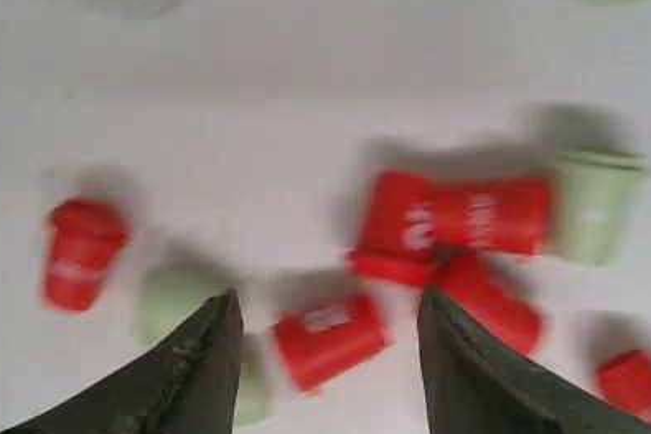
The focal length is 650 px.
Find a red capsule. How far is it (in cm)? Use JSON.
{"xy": [328, 340], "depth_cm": 25.5}
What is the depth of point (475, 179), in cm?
27.1
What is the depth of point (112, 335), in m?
0.301
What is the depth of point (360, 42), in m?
0.279
